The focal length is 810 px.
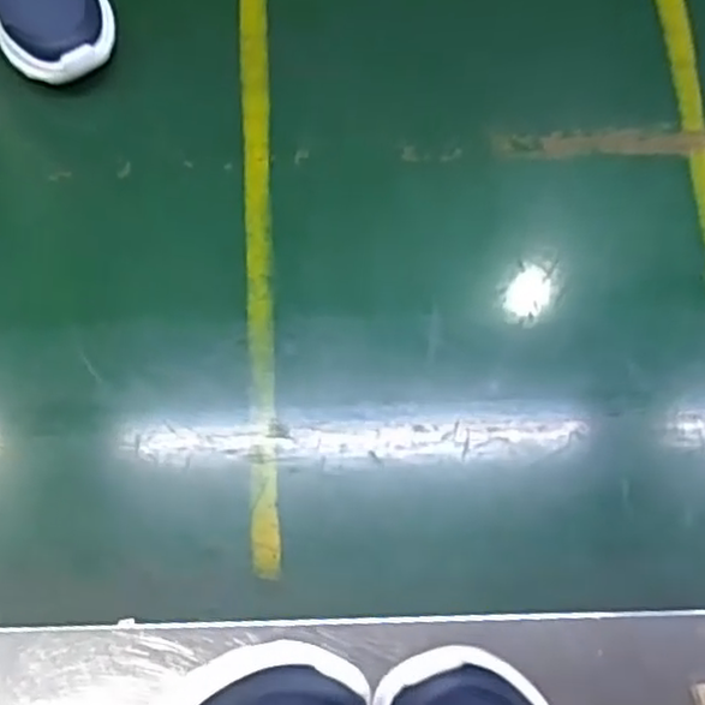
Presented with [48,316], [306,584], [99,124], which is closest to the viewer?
[306,584]

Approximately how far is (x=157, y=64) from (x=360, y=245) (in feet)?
0.812

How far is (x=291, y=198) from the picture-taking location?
2.238ft

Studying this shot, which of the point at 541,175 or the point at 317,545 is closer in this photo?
the point at 317,545

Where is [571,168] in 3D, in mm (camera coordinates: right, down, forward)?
(167, -138, 722)

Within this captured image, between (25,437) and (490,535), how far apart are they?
13.76 inches

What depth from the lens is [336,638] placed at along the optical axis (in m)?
0.513

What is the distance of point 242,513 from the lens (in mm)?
569

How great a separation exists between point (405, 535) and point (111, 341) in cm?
26.7

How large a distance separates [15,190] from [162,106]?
0.146m

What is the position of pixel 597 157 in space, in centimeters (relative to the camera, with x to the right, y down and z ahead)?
(18.8, -14.7, 73.0)

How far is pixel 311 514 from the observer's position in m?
0.576

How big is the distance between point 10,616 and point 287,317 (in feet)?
1.003

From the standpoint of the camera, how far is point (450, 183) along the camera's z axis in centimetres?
70.0

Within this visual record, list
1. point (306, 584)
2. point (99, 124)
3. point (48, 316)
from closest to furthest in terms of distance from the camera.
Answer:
point (306, 584) → point (48, 316) → point (99, 124)

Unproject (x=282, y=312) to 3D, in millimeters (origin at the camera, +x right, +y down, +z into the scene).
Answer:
(-56, -27, 639)

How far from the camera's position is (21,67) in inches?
27.68

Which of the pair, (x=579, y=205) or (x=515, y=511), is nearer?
(x=515, y=511)

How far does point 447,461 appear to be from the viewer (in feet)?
1.983

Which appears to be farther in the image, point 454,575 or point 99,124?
point 99,124

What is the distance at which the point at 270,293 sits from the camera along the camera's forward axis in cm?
64.5

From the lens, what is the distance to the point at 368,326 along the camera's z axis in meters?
0.641

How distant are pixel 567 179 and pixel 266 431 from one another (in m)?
0.320
